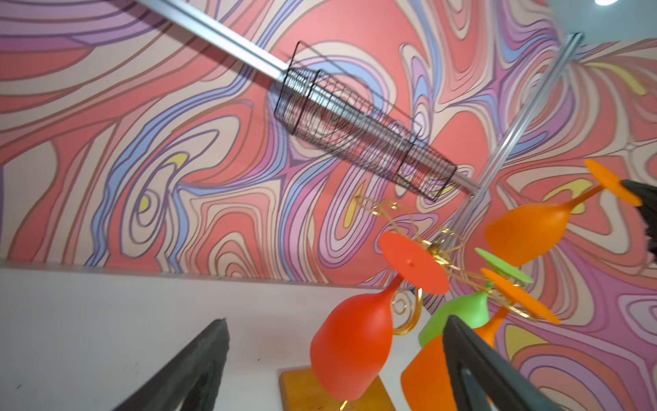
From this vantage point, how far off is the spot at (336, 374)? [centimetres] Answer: Roughly 24.5cm.
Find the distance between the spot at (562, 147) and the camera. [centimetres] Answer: Roughly 68.5cm.
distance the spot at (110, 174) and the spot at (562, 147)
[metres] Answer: Roughly 1.127m.
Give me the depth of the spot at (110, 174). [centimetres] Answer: Roughly 40.5cm.
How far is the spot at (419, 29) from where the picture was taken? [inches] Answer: Roughly 21.5in.
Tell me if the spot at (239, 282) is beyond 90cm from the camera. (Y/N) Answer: N.
